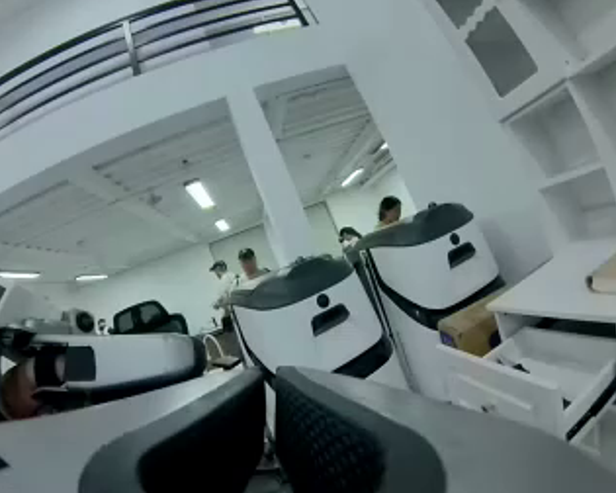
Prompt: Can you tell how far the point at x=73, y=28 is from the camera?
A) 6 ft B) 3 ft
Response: A) 6 ft

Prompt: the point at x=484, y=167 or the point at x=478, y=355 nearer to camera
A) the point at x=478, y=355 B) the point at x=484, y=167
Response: A) the point at x=478, y=355

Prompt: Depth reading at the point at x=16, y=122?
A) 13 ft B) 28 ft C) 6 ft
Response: C) 6 ft

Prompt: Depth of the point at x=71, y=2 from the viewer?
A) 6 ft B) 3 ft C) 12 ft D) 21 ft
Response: A) 6 ft

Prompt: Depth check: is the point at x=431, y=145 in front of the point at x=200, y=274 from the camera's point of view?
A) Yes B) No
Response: A) Yes

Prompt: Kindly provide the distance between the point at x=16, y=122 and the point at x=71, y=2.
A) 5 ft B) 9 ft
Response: A) 5 ft

